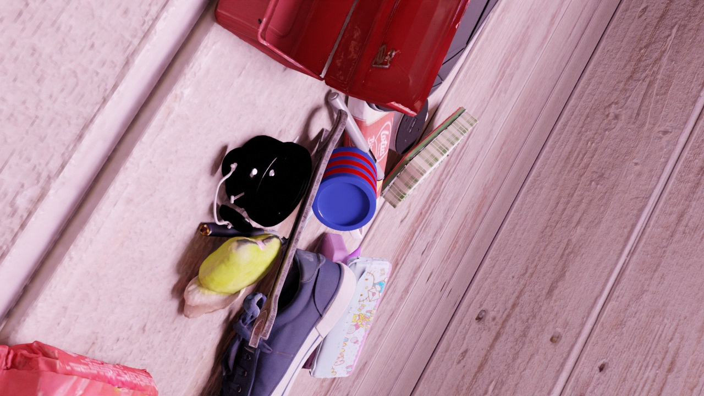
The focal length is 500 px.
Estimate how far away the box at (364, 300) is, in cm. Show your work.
Edge pixels: (338, 234), (317, 378)
Physical span across the view ≈ 21.7 cm
Span in the image = √((338 - 317)² + (378 - 234)²) = 146 px
Depth = focal length × physical span / span in the image = 500 × 21.7 / 146 = 74.3 cm
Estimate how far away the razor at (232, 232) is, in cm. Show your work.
Edge pixels: (198, 228), (286, 238)
Physical span across the view ≈ 9.6 cm
Span in the image = √((286 - 198)² + (238 - 228)²) = 89 px
Depth = focal length × physical span / span in the image = 500 × 9.6 / 89 = 53.9 cm
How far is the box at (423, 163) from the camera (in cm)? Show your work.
Edge pixels: (469, 113), (384, 199)
Physical span across the view ≈ 20.6 cm
Span in the image = √((469 - 384)² + (199 - 113)²) = 121 px
Depth = focal length × physical span / span in the image = 500 × 20.6 / 121 = 85.1 cm
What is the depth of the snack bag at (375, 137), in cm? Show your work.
Edge pixels: (394, 111), (383, 170)
Physical span across the view ≈ 8.3 cm
Span in the image = √((394 - 383)² + (170 - 111)²) = 60 px
Depth = focal length × physical span / span in the image = 500 × 8.3 / 60 = 69.2 cm
